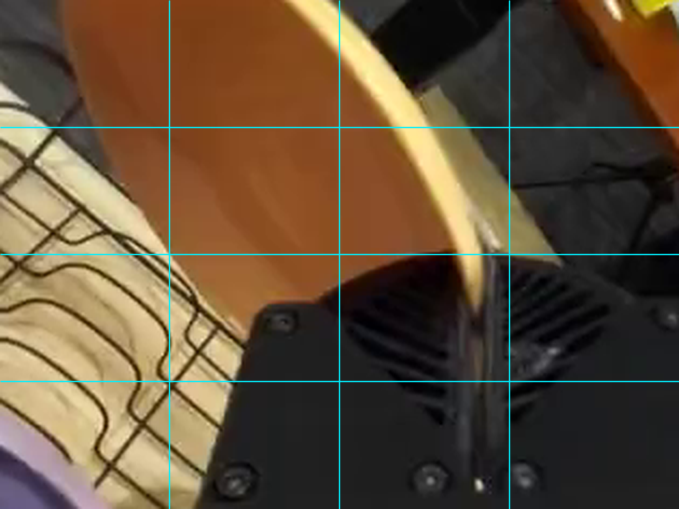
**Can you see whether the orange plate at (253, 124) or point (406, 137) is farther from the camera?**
The orange plate at (253, 124)

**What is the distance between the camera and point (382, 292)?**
17.9 centimeters

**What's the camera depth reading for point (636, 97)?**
124.9 centimeters

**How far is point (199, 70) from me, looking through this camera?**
22.8 centimeters

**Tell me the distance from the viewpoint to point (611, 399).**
13.5 centimeters

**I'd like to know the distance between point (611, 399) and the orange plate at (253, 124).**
13.5 centimeters

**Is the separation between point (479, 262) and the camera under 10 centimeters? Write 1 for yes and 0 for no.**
0

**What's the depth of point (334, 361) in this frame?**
15.8 centimeters

